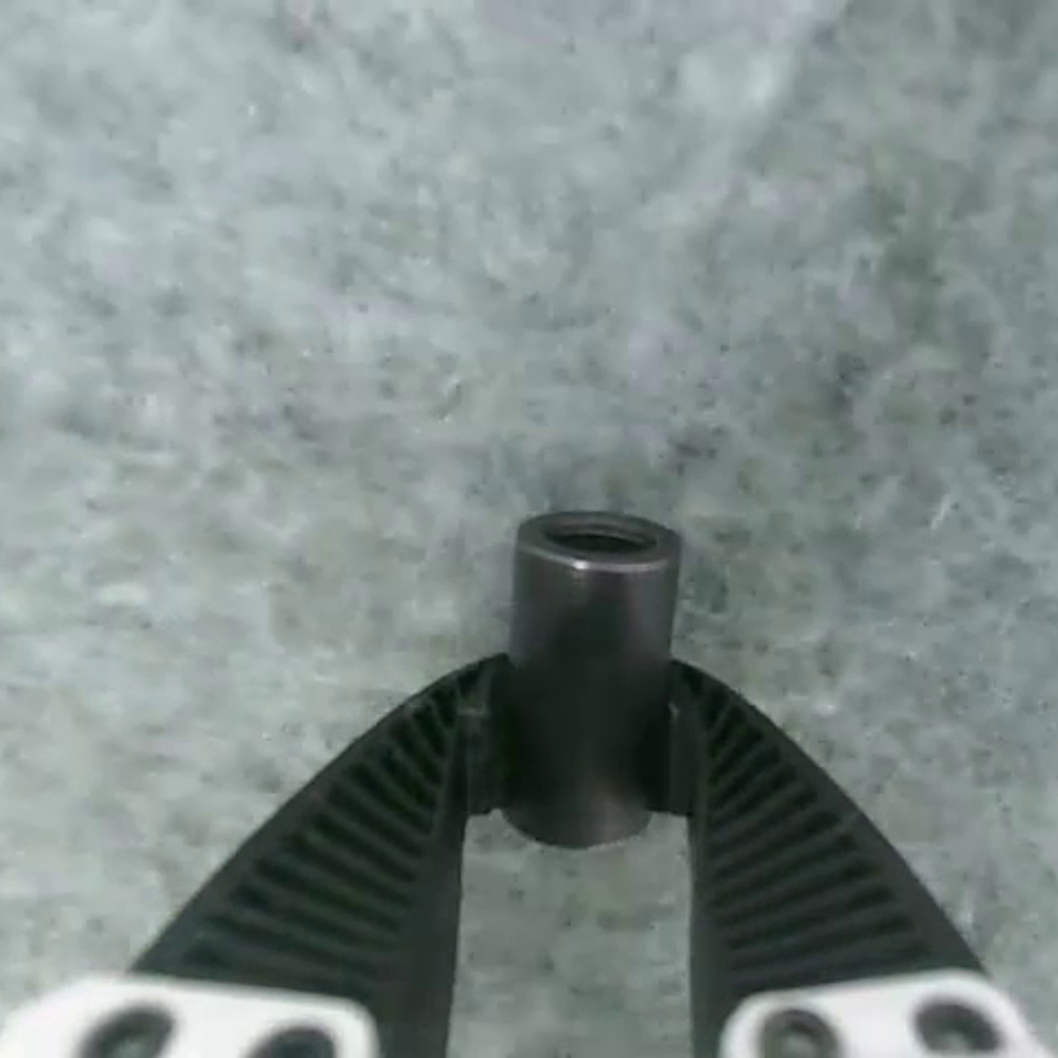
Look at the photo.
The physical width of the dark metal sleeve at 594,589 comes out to 0.7 in.
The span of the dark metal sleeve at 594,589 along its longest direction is 1.6 in.
